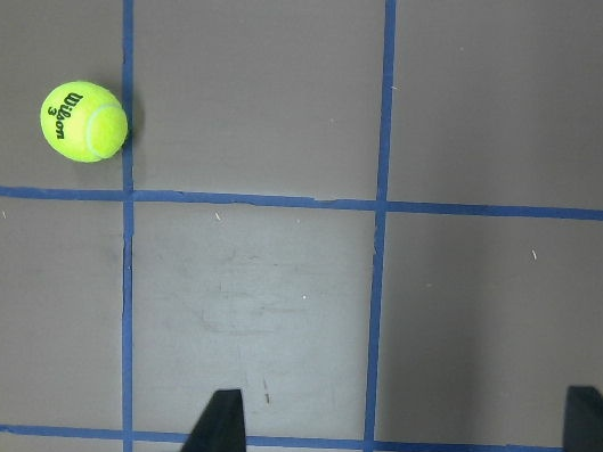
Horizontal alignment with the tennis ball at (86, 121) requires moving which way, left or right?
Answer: left
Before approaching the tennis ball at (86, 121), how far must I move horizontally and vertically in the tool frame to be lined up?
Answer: left by 24.9 cm and up by 10.2 cm
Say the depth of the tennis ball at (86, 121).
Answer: 44.0 cm
